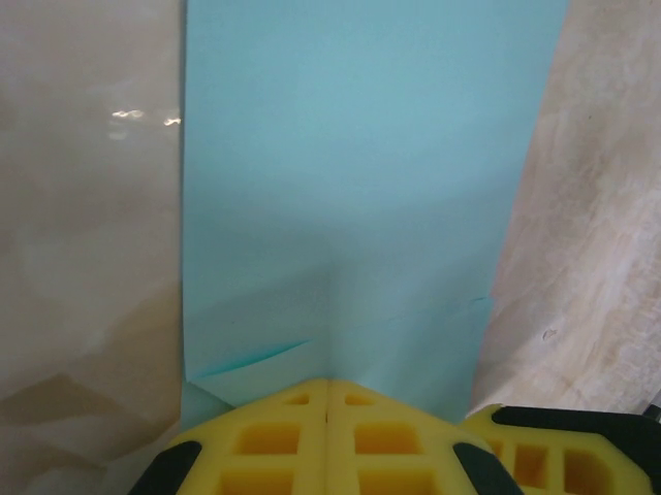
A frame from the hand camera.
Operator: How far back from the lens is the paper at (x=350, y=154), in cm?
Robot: 8 cm
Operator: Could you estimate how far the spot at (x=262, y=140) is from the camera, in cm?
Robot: 7 cm
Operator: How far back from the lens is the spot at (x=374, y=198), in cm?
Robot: 9 cm
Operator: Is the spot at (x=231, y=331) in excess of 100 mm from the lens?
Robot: No
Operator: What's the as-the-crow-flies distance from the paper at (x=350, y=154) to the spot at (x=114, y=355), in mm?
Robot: 53 mm
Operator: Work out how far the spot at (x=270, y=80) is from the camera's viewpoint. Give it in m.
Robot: 0.06 m
